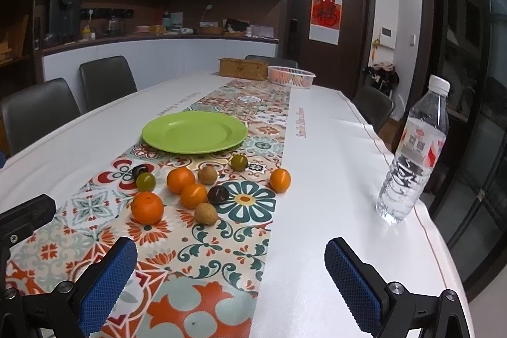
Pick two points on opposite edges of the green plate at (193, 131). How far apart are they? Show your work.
True span ≈ 21.7 cm
Opposite edges: (142, 132), (247, 132)
Span in pixels = 247 - 142 = 105 px
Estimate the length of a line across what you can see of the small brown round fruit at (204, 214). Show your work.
True span ≈ 2.8 cm
Opposite edges: (194, 214), (217, 214)
Span in pixels = 217 - 194 = 23 px
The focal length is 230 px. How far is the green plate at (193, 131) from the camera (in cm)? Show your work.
Depth = focal length · true span / span in pixels = 230 · 21.7 / 105 = 47.5 cm
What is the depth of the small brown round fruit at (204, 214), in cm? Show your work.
Depth = focal length · true span / span in pixels = 230 · 2.8 / 23 = 28.0 cm
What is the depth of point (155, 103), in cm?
69.7
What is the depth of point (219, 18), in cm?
204.9
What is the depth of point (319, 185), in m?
0.361
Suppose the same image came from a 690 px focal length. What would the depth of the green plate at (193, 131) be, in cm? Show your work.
Depth = focal length · true span / span in pixels = 690 · 21.7 / 105 = 142.6 cm
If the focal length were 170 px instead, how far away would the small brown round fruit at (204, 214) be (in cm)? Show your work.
Depth = focal length · true span / span in pixels = 170 · 2.8 / 23 = 20.7 cm
